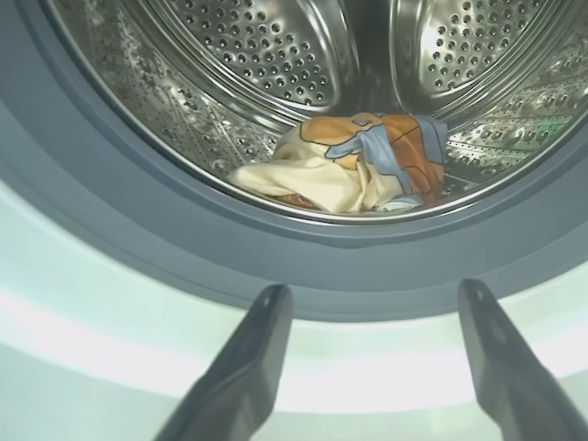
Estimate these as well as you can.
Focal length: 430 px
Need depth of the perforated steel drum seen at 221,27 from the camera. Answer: Maybe 20.5 inches.
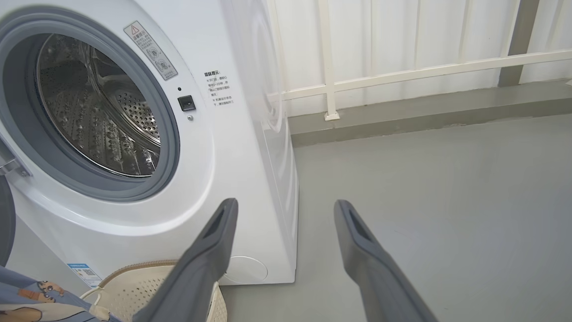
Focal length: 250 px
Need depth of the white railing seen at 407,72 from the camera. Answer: Maybe 41.4 inches.
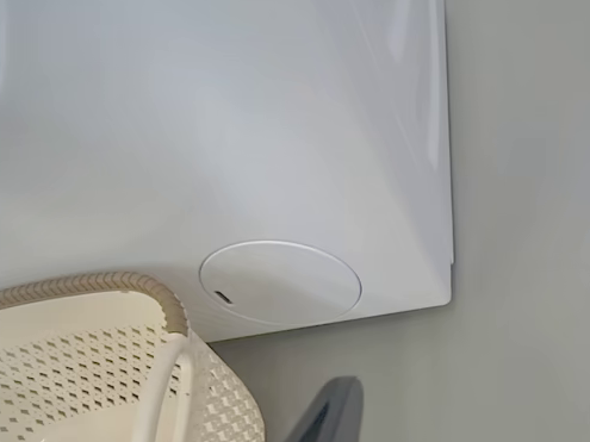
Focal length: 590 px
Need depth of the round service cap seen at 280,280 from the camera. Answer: Maybe 15.9 inches.
